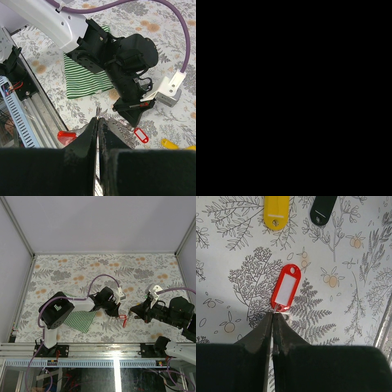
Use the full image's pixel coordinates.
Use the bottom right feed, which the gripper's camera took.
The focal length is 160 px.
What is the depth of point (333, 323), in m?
0.19
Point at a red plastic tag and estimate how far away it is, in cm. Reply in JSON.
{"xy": [284, 288], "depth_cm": 15.6}
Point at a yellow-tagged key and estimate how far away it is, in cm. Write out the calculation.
Location: (276, 210)
Edge pixels: (264, 212), (288, 213)
Apparent span = √((288 − 264)² + (213 − 212)²) = 24 px
Real span ≈ 2.2 cm
Distance from the camera = focal length × real span / apparent span = 160 × 2.2 / 24 = 14.7 cm
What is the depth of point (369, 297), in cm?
20.9
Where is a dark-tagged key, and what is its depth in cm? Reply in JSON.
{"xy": [323, 208], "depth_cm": 16.1}
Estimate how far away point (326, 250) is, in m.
0.17
